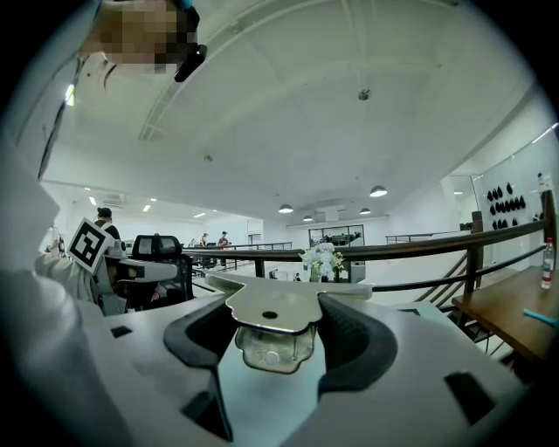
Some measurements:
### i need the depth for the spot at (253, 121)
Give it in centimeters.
Approximately 221.8 centimeters

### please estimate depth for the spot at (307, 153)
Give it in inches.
Approximately 126.8 inches

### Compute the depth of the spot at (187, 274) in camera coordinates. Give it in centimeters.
Approximately 88.4 centimeters

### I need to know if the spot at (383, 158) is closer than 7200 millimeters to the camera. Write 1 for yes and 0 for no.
1

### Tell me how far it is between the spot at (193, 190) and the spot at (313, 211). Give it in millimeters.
Approximately 5187 millimeters

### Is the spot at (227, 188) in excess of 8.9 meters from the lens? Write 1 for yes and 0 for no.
0

